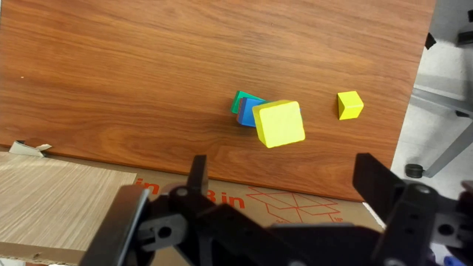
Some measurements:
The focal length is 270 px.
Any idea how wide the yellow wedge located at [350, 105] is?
Around 3.5 centimeters, I'd say.
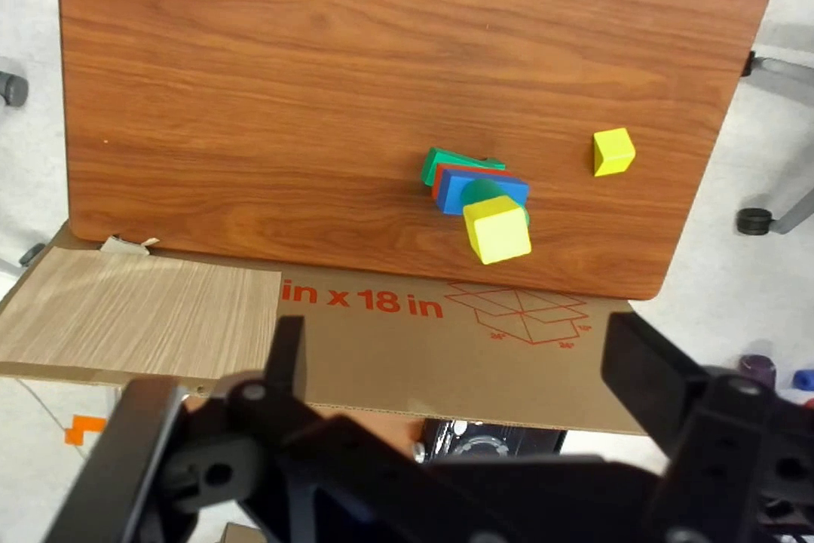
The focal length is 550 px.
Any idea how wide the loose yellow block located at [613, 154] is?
Around 3.6 centimeters, I'd say.
